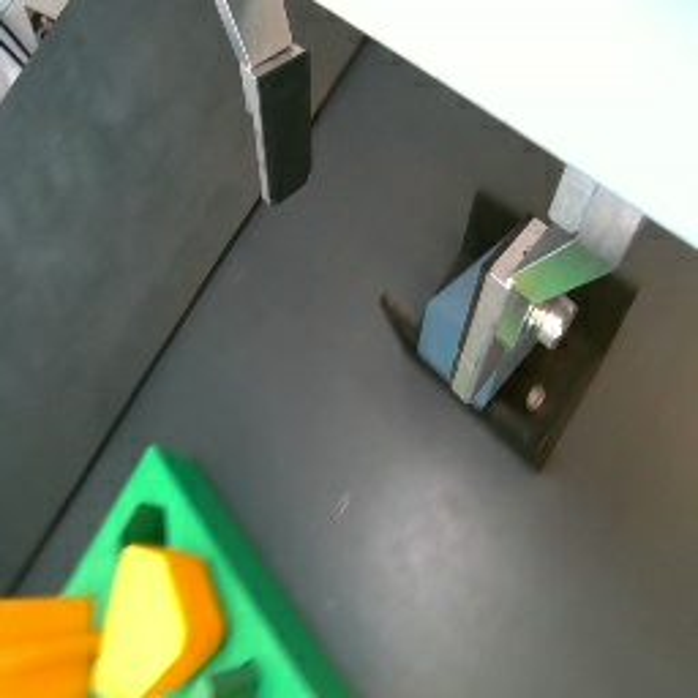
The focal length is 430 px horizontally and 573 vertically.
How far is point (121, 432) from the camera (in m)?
0.441
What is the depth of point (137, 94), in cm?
40.2
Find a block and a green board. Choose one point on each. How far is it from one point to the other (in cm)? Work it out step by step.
Block: pixel (164, 620), depth ≈ 25.3 cm
Green board: pixel (268, 631), depth ≈ 28.0 cm
Difference in the image plane ≈ 6.0 cm
Depth difference = 28.0 - 25.3 = 2.7 cm
Total distance = sqrt(difference in the image plane^2 + depth difference^2) = sqrt(6.0^2 + 2.7^2) = 6.6 cm
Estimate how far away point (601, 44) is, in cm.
6.1
